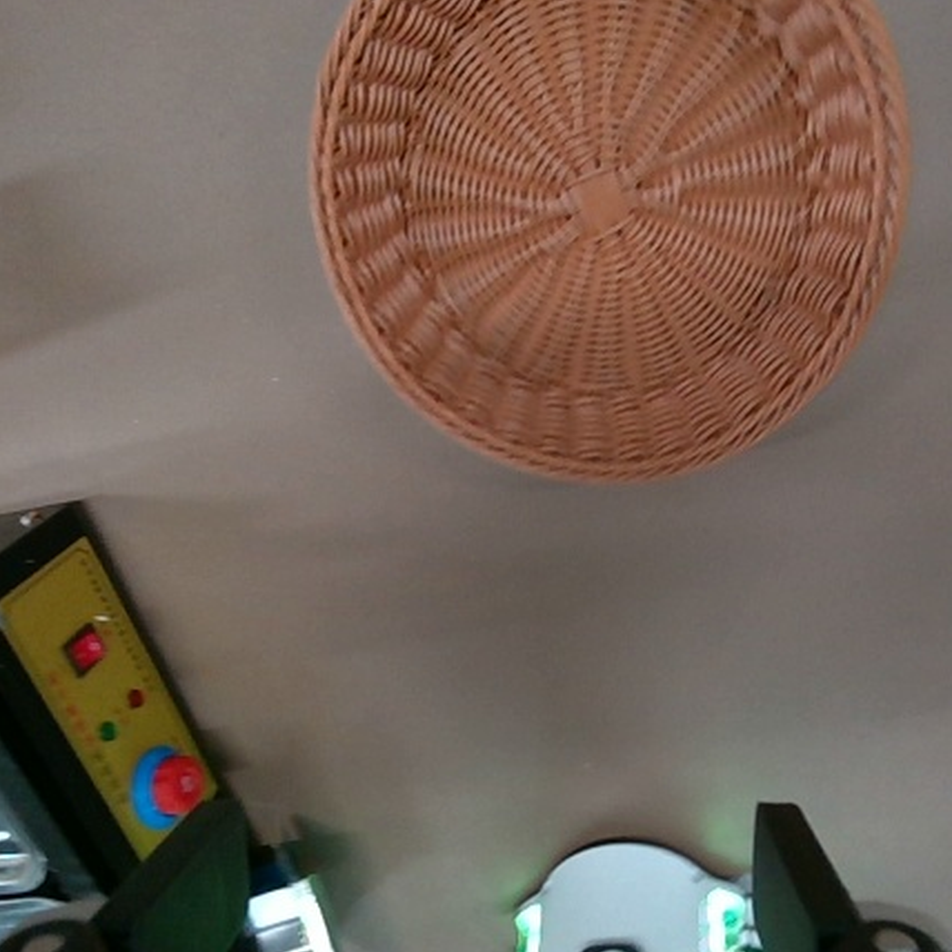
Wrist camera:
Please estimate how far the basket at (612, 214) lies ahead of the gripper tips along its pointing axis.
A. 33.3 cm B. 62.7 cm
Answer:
A. 33.3 cm
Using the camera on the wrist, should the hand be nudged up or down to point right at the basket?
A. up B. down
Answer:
A. up
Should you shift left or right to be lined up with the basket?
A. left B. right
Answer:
B. right
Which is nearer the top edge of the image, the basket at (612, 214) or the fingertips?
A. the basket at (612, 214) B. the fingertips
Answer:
A. the basket at (612, 214)
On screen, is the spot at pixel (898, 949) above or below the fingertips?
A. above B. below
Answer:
B. below
